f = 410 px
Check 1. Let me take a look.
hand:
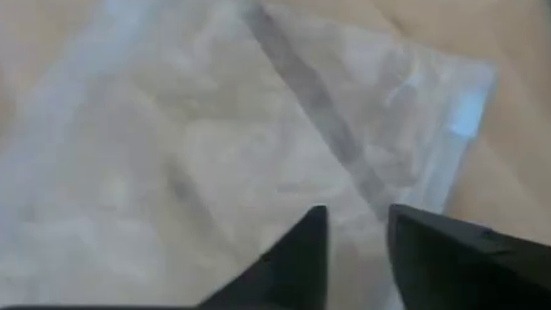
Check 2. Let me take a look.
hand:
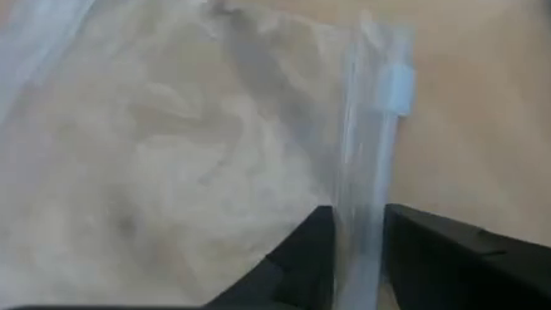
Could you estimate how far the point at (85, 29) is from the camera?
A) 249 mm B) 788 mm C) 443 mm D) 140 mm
D
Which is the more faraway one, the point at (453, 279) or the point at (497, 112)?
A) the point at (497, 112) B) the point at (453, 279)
A
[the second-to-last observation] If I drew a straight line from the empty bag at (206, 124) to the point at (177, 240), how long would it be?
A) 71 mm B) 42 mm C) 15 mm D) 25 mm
B
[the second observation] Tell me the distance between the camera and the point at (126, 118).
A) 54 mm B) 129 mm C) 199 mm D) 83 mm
B
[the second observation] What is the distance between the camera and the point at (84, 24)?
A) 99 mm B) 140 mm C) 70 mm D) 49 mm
B
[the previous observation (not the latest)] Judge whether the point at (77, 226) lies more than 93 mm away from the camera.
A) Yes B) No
A
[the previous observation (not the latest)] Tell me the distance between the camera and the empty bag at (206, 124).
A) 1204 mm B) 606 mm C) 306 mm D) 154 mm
D
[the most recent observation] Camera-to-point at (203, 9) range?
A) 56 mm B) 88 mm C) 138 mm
C
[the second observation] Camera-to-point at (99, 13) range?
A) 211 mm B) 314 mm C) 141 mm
C
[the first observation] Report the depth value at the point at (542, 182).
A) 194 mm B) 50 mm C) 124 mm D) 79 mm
C
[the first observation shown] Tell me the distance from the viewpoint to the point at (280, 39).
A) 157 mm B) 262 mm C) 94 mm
A
